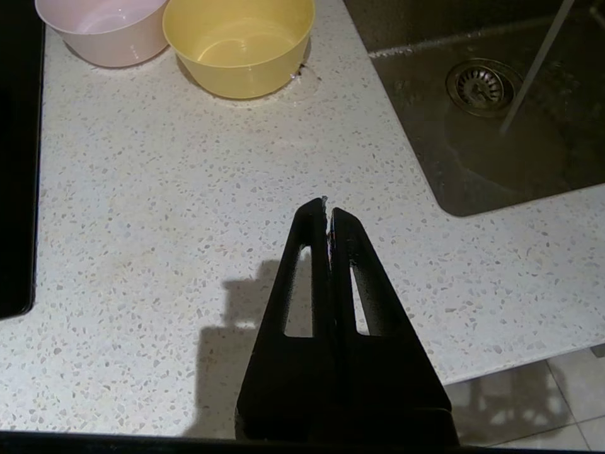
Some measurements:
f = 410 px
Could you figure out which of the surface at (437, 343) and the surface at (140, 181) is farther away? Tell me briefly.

The surface at (140, 181) is the farther one.

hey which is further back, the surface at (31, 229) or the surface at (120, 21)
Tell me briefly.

The surface at (120, 21), it's more distant.

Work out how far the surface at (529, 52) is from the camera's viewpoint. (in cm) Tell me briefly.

69.7 centimetres from the camera.

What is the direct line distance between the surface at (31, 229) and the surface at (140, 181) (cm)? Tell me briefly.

It's about 8.7 centimetres.

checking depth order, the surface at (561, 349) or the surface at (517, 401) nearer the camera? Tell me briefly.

It's the surface at (561, 349).

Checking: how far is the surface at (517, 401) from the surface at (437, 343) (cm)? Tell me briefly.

Just about 88.6 centimetres.

